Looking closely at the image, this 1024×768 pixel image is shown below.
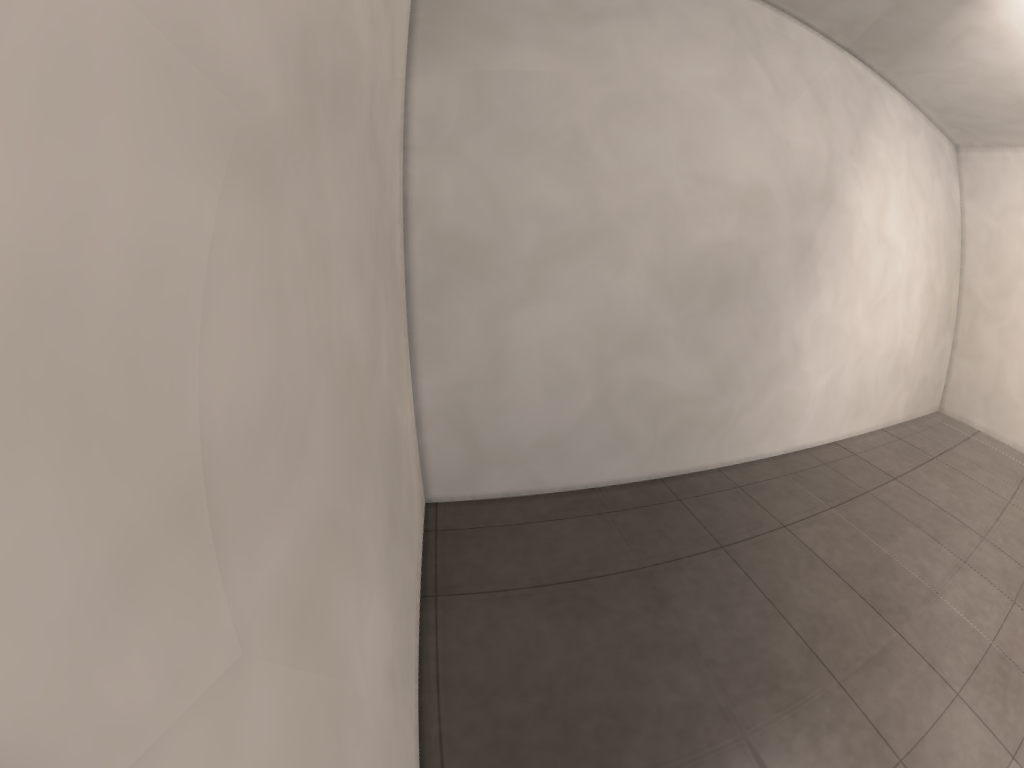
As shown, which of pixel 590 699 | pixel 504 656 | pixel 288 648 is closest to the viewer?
pixel 288 648

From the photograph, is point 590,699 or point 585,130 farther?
point 585,130

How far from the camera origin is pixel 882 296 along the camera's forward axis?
1748 mm

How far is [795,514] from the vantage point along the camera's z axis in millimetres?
1387

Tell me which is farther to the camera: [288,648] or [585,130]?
[585,130]

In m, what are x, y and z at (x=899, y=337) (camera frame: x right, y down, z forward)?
(2.773, -0.333, 1.881)

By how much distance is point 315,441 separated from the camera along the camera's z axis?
415 millimetres

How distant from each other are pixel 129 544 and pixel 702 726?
110.7 cm

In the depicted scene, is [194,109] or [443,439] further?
[443,439]

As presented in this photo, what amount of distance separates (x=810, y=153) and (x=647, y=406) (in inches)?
64.29

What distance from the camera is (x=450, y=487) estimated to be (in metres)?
1.636

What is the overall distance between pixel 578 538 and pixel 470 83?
68.79 inches

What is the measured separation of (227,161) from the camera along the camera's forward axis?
20.7cm

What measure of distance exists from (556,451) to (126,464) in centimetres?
159.9

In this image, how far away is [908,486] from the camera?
1377mm

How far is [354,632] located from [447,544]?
3.207 feet

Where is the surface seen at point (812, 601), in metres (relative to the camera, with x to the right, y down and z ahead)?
(1.000, 0.724, 0.922)

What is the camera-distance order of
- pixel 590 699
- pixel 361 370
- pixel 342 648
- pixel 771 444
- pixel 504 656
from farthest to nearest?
pixel 771 444 > pixel 504 656 > pixel 590 699 > pixel 361 370 > pixel 342 648

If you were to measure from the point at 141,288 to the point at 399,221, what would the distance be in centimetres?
118.4

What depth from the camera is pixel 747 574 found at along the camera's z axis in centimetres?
111.5

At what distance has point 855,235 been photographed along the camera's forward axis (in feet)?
5.221

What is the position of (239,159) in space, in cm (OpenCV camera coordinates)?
(-21.0, -17.3, 22.3)

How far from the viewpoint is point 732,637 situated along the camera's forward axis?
0.878 metres
